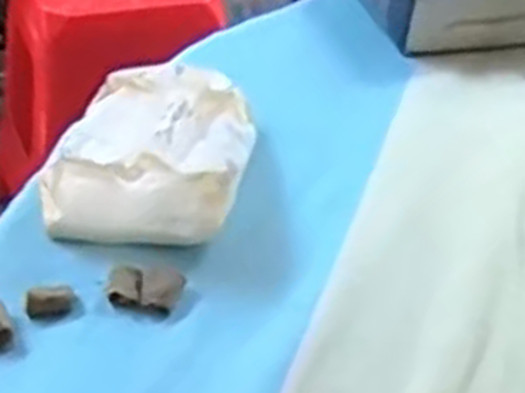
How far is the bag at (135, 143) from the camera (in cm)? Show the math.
Endpoints: (45, 162), (250, 162)
Physical size ≈ 11.7 cm
Size in pixels = 250 - 45 = 205 px
Focal length ≈ 1030 px
Depth = focal length * physical size / size in pixels = 1030 * 11.7 / 205 = 58.8 cm
